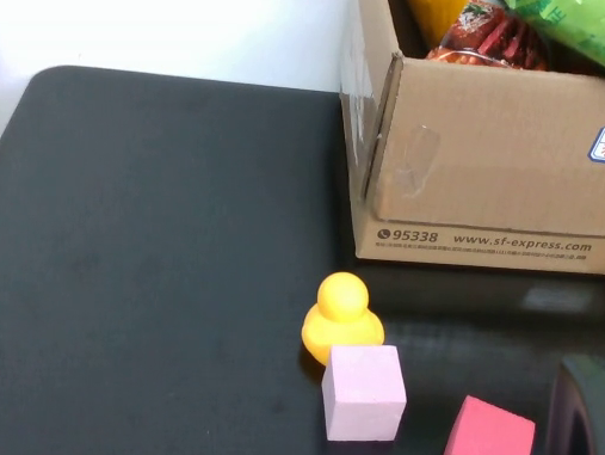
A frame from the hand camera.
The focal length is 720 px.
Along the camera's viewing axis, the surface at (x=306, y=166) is 557 mm out.
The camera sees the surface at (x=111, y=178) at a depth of 517 mm.
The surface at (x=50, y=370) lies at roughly 389 mm from the camera.
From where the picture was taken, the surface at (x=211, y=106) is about 606 mm away.
